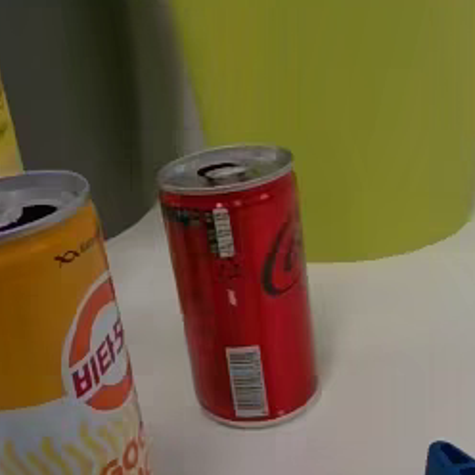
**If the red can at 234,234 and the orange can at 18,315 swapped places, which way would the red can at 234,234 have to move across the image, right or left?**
left

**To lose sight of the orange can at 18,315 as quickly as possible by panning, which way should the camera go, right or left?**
right

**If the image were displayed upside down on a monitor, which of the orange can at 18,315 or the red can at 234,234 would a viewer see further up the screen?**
the orange can

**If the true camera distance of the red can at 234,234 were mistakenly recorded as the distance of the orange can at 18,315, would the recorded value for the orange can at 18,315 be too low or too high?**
too high

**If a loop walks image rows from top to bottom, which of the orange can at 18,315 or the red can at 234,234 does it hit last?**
the orange can

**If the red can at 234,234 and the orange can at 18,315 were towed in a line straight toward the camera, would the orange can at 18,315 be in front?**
yes

